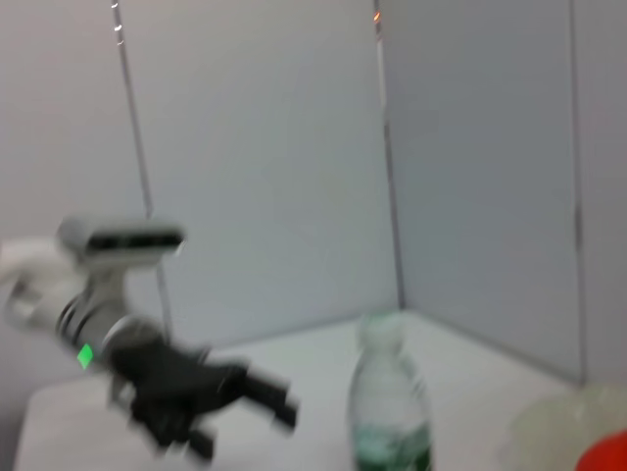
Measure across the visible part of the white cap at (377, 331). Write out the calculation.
Real size: about 3.1 cm
Endpoints: (359, 331), (402, 331)
Size in the image = 402 - 359 = 43 px
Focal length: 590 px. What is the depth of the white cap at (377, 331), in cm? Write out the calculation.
Distance from the camera = focal length * real size / size in the image = 590 * 3.1 / 43 = 42.5 cm
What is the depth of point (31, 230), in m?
0.806
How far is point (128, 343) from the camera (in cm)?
48.4
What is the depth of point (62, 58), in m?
0.798
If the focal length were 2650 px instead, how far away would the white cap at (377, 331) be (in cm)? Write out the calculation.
Distance from the camera = focal length * real size / size in the image = 2650 * 3.1 / 43 = 191.0 cm
